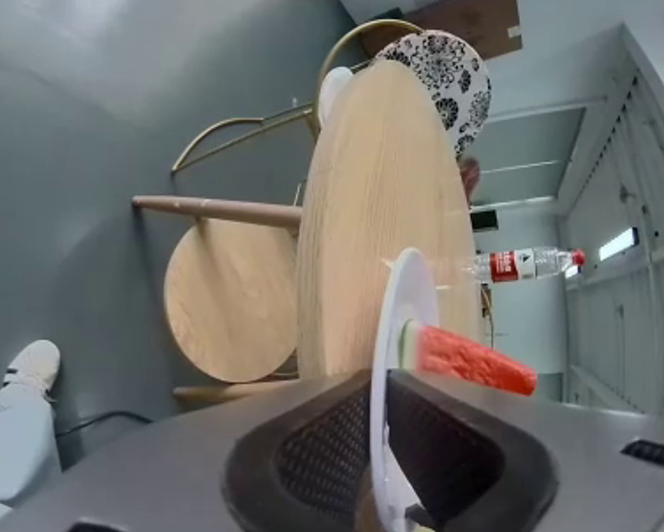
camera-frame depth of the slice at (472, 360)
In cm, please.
approx. 11.4 centimetres
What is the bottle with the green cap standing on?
The bottle's cap is red, not green; it stands on the table
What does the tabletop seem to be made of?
Light wood
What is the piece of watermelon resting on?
A white plate
